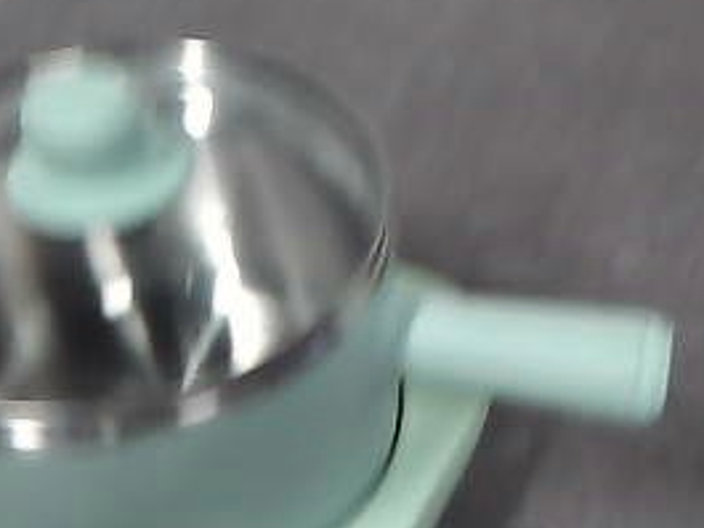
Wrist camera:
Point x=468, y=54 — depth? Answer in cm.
Point x=468, y=54 sits about 65.2 centimeters away.
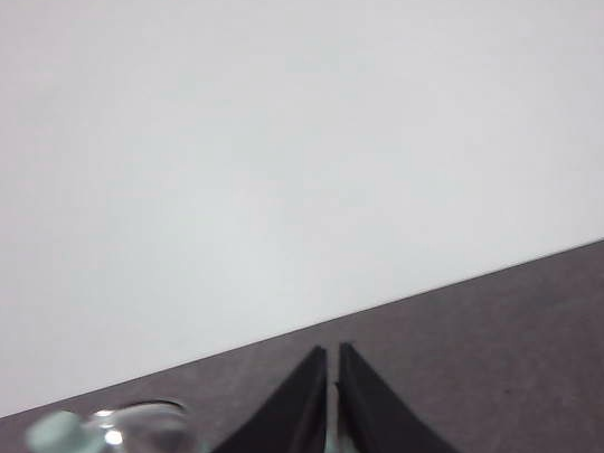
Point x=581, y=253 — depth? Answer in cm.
Point x=581, y=253 sits about 69.3 centimeters away.
